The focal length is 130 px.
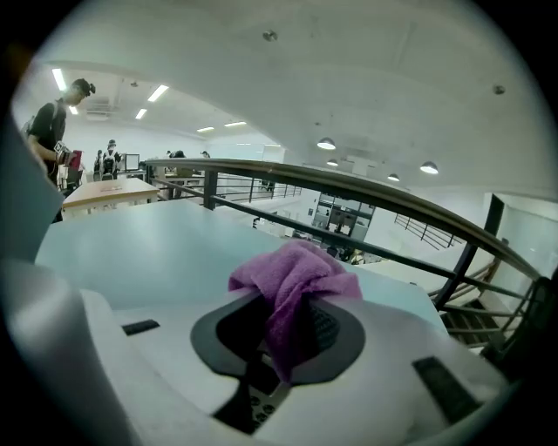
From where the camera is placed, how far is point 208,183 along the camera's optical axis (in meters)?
0.715

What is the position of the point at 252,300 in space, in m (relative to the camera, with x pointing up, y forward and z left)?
(-0.051, 0.076, 0.017)

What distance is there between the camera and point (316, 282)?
0.279 ft

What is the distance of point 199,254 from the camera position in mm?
293

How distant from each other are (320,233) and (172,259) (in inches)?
19.10

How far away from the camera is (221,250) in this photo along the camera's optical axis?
332 millimetres

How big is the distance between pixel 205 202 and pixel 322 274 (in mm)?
828

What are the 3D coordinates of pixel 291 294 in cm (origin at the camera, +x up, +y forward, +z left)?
(-5.1, 8.5, -0.8)

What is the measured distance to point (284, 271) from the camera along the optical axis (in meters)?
0.094

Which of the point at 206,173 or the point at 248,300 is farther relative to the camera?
the point at 206,173

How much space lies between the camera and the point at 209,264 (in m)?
0.273

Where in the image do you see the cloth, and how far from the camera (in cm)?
(295,281), 8.7 cm

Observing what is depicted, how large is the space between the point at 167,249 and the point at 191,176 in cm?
227.5

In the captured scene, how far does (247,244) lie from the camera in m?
0.392

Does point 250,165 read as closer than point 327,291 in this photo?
No

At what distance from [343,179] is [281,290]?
0.446m

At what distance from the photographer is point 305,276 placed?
87mm

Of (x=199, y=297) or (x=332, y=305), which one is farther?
(x=199, y=297)
